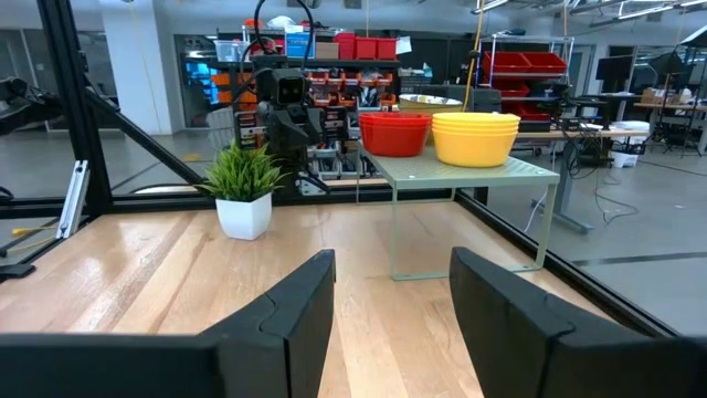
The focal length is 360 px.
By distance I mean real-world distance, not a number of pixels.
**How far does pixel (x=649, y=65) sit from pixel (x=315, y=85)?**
374 cm

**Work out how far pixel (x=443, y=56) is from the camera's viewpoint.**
Roughly 421 cm.

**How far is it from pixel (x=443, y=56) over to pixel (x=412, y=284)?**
About 426 cm.

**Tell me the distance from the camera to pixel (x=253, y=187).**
It's roughly 57 cm from the lens.

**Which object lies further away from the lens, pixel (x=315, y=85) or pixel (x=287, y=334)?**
The more distant is pixel (x=315, y=85).

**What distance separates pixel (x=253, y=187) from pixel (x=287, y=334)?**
roughly 53 cm

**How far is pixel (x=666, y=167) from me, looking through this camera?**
It's roughly 382 cm from the lens.

